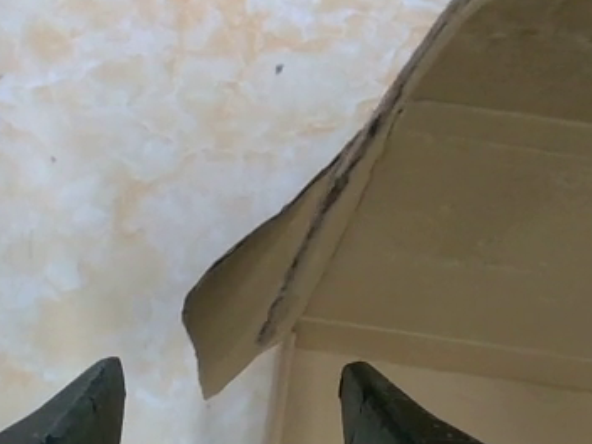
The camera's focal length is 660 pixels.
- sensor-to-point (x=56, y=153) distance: 0.359 meters
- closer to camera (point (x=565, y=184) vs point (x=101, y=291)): point (x=565, y=184)
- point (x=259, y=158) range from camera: 0.377 meters
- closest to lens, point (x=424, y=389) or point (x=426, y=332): point (x=426, y=332)
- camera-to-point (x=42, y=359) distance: 0.327 meters
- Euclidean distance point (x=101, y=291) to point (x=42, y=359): 0.047 meters
